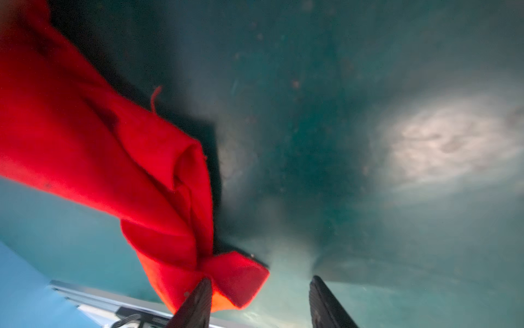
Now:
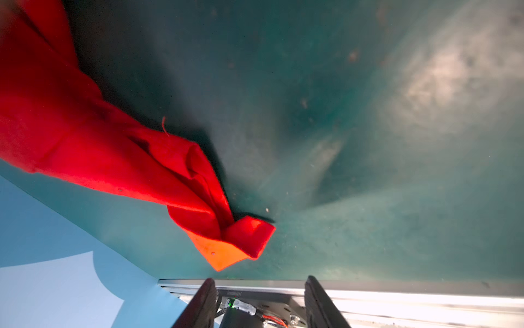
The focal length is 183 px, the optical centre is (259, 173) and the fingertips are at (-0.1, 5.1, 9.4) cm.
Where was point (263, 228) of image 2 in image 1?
[254, 273]
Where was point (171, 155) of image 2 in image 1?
[153, 149]
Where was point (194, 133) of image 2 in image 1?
[195, 126]
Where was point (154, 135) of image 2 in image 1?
[132, 110]
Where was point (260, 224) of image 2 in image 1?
[251, 266]
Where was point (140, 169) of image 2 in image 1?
[95, 158]
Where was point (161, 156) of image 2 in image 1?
[134, 145]
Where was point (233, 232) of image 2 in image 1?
[214, 269]
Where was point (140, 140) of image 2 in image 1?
[105, 111]
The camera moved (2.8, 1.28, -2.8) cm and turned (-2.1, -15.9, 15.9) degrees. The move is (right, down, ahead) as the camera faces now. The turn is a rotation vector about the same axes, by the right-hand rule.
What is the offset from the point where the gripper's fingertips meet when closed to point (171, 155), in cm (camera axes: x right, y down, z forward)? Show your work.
Same point in image 1: (153, 149)
Lens distortion: small
Corrected for the turn = (153, 149) rotated by (2.1, 15.9, -15.9) degrees = (209, 165)
Disparity in x = 209 - 171 = 38 px
Pixels from centre = 209 - 259 = -50 px
Depth = (focal length × move right - pixels from centre × move ahead) / disparity = (183 × 2.8 - (-50) × (-2.8)) / 38 = (512.4 - 140) / 38 = 372.4 / 38 = 9.8 cm
Right of the camera = (x - centre x) × depth / focal length = (171 - 259) × 9.8 / 183 = -4.7 cm
Down from the camera = (y - centre y) × depth / focal length = (155 - 173) × 9.8 / 183 = -1.0 cm
From the fingertips = (right, down, depth) - fingertips = (-4.7, -1.0, 9.8) - (-0.1, 5.1, 9.4) = (-4.6, -6.1, 0.4) cm
Between the fingers? no
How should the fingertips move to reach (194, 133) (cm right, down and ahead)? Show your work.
Same point in image 1: (195, 126)
Lens distortion: small
Corrected for the turn = (195, 126) rotated by (2.1, 15.9, -15.9) degrees = (237, 134)
Disparity in x = 237 - 194 = 43 px
Pixels from centre = 237 - 259 = -22 px
Depth = (focal length × move right - pixels from centre × move ahead) / disparity = (183 × 2.8 - (-22) × (-2.8)) / 43 = (512.4 - 61.6) / 43 = 450.8 / 43 = 10.5 cm
Right of the camera ≈ -3.7 cm
Down from the camera ≈ -2.1 cm
From the fingertips = (right, down, depth) - fingertips = (-3.7, -2.1, 10.5) - (-0.1, 5.1, 9.4) = (-3.6, -7.2, 1.1) cm
Between the fingers? no
